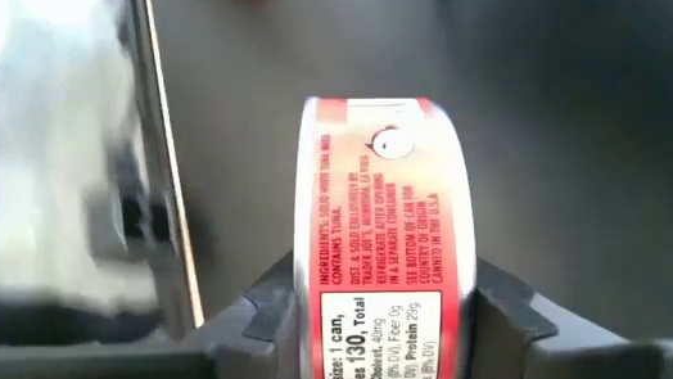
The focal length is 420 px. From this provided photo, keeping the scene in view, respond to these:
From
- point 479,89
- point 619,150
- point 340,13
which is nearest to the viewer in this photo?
point 619,150

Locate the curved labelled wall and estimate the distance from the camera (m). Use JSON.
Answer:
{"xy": [385, 343], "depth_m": 0.079}

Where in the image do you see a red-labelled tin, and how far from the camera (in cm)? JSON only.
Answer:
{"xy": [385, 303], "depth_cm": 7.7}

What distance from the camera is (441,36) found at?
26.5 centimetres

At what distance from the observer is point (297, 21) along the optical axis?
0.308 m

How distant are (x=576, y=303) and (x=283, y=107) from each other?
212mm

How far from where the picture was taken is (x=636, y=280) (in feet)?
0.641

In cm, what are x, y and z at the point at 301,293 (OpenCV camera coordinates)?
(-0.6, 1.9, 7.6)

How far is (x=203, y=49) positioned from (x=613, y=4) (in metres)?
0.282

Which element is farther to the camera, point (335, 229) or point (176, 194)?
point (176, 194)

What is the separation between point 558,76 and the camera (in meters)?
0.234

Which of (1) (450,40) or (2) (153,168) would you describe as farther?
(2) (153,168)

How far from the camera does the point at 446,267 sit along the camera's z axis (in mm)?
78

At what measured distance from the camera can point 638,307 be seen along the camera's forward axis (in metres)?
0.192

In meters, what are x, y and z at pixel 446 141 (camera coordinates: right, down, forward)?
(0.023, -0.010, 0.088)

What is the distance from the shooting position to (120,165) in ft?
0.959

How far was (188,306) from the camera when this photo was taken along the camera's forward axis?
274 millimetres

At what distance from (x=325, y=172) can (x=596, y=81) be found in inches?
8.26

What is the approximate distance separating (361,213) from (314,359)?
29mm
